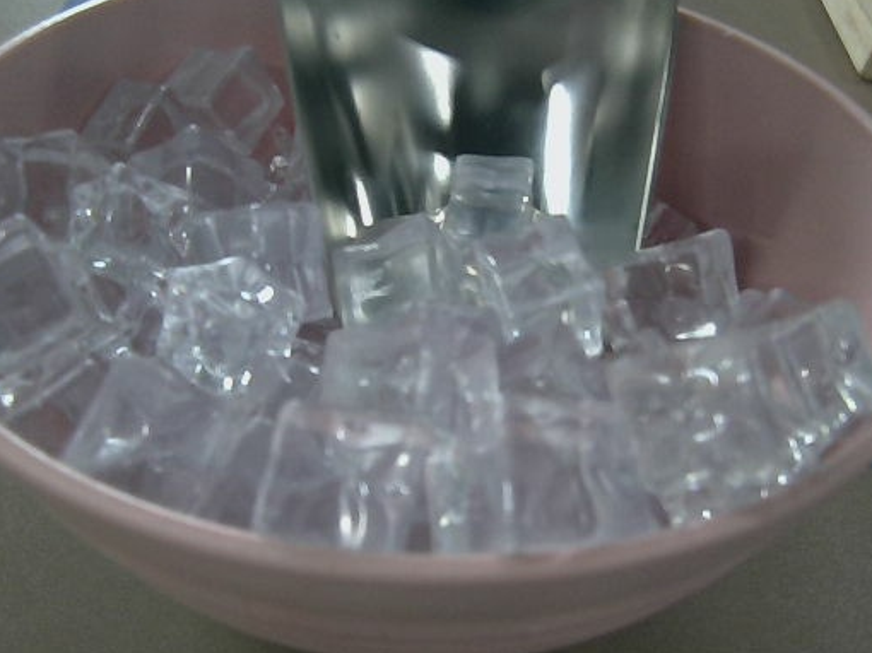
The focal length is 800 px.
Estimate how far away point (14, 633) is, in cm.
19.3
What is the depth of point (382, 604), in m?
0.110
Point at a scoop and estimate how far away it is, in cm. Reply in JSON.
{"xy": [435, 55], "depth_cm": 19.5}
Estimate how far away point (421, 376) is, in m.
0.156
